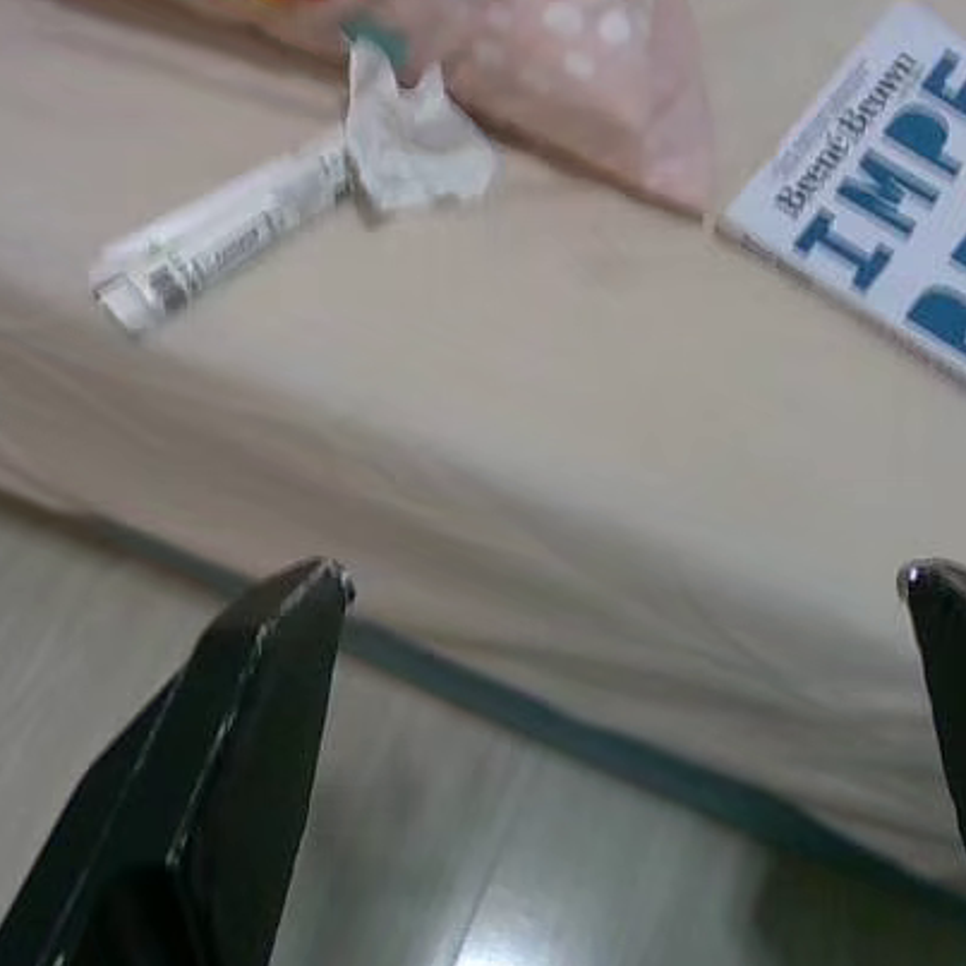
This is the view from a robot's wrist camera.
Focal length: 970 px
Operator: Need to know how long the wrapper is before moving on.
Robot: roughly 12.6 cm
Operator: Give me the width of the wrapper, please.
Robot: roughly 3.7 cm
